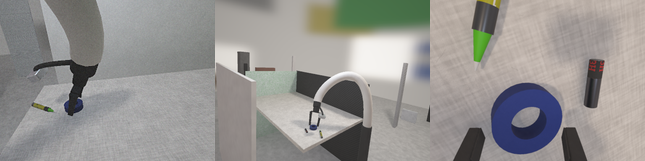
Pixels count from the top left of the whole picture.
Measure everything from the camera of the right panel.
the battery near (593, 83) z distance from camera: 0.15 m.
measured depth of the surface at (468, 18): 0.11 m.
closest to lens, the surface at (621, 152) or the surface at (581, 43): The surface at (581, 43).
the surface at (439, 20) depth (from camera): 0.11 m.
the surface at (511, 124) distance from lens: 0.14 m.
